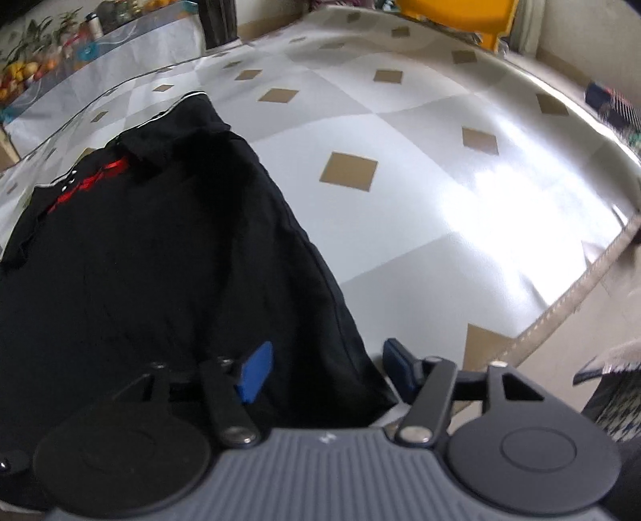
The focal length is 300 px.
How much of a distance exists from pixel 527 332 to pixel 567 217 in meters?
0.143

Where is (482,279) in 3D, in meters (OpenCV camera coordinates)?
(0.108, 0.002, 0.186)

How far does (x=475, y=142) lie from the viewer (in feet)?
0.893

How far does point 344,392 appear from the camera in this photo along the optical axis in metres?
0.148

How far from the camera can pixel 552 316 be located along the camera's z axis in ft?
0.552

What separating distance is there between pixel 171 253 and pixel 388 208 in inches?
6.69

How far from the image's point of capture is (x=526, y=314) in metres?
0.171

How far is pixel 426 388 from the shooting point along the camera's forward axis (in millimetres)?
77

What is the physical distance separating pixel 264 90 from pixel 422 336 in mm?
377

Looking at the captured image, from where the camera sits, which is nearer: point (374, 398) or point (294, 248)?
point (374, 398)

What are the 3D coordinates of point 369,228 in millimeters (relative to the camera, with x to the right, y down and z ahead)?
(31, -35, 212)

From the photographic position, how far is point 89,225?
0.234 metres

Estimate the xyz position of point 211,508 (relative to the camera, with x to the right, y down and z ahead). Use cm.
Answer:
(-1.9, 3.8, 3.5)

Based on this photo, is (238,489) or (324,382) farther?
(324,382)

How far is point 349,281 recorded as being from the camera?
19.0 centimetres

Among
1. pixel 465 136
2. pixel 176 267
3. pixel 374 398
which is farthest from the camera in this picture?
pixel 465 136

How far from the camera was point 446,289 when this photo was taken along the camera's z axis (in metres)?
0.185

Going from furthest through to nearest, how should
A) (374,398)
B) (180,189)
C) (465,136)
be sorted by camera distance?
(465,136) > (180,189) > (374,398)

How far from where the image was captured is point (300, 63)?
430 millimetres

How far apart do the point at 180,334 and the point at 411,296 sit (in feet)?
0.489

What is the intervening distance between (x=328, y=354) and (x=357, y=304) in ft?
0.127

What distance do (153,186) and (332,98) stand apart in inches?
9.36

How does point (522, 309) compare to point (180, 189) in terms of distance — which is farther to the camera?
point (180, 189)
